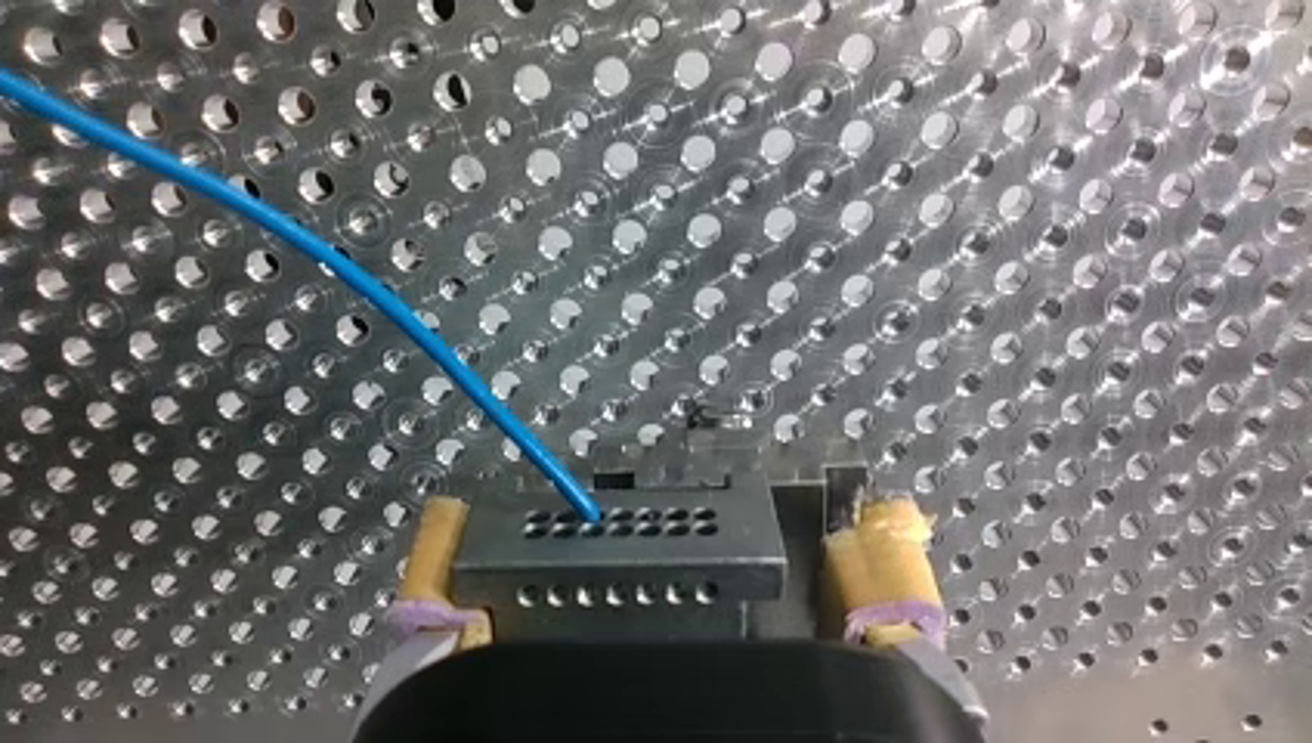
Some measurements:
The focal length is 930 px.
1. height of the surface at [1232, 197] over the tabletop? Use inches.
0.0in.
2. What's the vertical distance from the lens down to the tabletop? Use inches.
11.0in.
